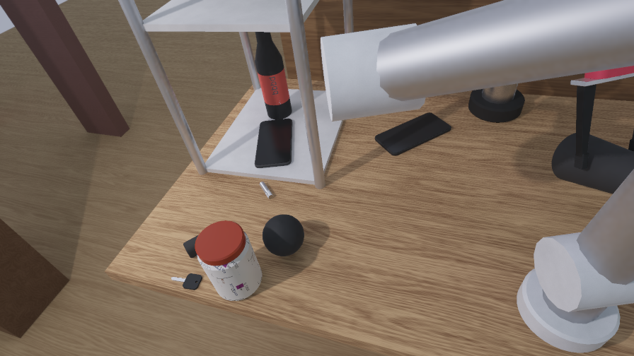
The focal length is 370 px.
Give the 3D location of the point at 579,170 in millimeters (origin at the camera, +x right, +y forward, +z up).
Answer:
(390, 546, 11)

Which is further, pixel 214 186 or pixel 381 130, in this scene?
pixel 381 130

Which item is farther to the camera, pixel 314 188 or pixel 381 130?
pixel 381 130

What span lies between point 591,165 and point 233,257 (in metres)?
0.52

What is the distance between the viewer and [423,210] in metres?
0.64

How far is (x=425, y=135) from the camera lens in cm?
77.3

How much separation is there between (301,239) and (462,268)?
0.25 metres

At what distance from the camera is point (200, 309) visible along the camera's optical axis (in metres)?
1.48

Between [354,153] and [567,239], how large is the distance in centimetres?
42.9

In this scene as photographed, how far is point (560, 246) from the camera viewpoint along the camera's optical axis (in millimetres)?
403

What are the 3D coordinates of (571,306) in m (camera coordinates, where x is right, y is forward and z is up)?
(0.276, 0.399, -0.140)

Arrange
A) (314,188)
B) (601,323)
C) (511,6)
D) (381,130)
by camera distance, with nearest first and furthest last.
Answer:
(511,6), (601,323), (314,188), (381,130)

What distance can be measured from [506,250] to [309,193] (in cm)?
34.6

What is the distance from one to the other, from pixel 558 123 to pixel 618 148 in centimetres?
27.1

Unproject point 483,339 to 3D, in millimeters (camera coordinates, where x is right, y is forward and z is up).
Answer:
(218, 481, -212)

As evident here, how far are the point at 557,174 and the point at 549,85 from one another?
1.873ft

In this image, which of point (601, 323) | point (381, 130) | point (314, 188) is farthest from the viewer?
point (381, 130)

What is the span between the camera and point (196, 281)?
0.59 meters

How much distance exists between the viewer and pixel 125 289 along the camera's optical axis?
158.6cm

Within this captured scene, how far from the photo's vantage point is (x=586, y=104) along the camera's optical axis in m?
0.49

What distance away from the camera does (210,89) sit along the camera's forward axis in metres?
2.75

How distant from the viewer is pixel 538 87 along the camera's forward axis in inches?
41.12

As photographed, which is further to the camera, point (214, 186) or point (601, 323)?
point (214, 186)
